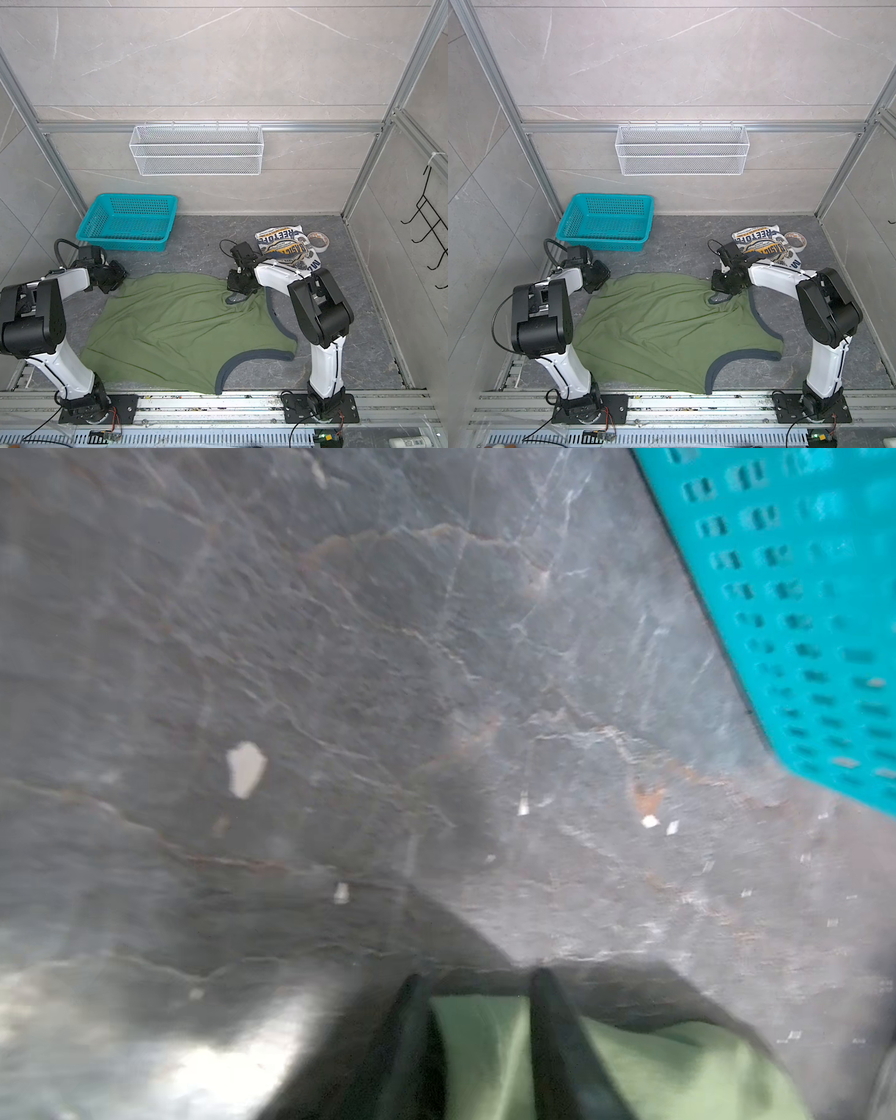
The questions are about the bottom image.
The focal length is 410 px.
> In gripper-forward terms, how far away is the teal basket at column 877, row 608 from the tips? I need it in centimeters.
4.0 cm in the pointing direction.
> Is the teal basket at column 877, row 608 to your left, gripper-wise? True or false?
False
